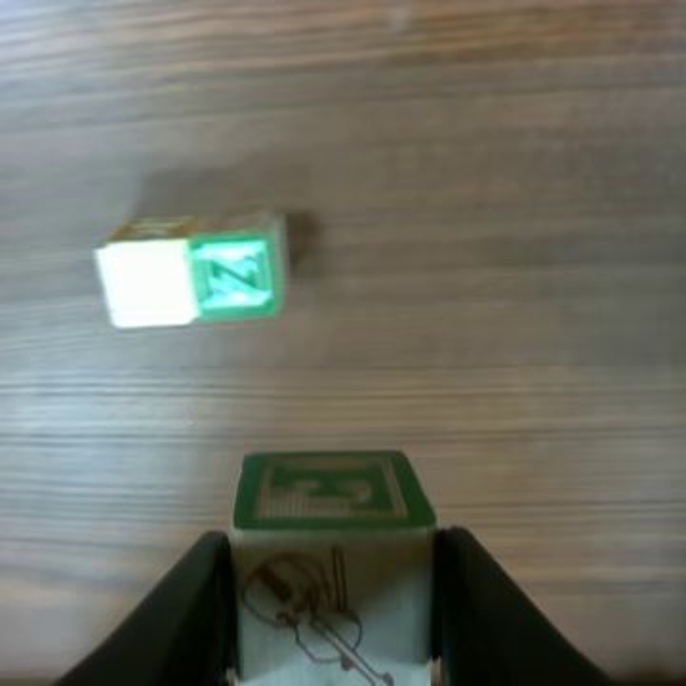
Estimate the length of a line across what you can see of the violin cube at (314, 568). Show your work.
Real size ≈ 2.7 cm
Edges: (235, 568), (431, 568)
Size in pixels = 431 - 235 = 196 px
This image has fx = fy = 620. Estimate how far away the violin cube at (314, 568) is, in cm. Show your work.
Distance = focal length * real size / size in pixels = 620 * 2.7 / 196 = 8.5 cm
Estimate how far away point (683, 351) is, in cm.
25.6
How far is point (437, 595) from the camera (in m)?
0.088
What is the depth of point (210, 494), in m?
0.302
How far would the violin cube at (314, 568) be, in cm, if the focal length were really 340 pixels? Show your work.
Distance = focal length * real size / size in pixels = 340 * 2.7 / 196 = 4.7 cm
